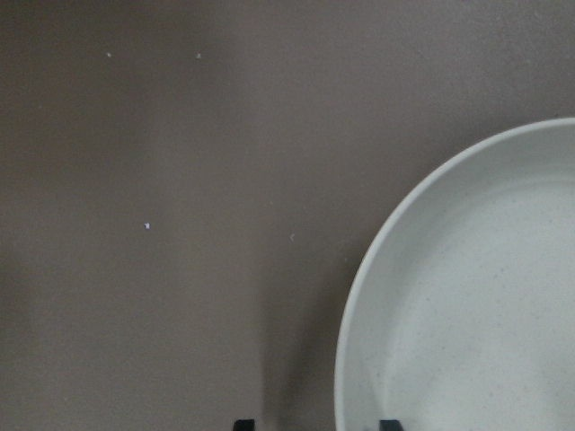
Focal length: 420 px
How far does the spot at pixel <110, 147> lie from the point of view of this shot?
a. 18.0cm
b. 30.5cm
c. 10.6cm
a
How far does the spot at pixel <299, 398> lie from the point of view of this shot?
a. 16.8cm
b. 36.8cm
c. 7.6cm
a
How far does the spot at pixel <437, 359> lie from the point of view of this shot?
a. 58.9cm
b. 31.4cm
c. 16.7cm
c
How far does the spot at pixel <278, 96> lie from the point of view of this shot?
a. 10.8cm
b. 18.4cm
b
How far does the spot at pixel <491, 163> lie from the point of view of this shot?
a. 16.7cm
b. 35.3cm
a
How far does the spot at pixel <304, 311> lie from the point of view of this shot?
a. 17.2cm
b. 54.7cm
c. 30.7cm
a
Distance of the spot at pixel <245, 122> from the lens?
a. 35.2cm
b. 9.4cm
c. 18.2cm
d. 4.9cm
c
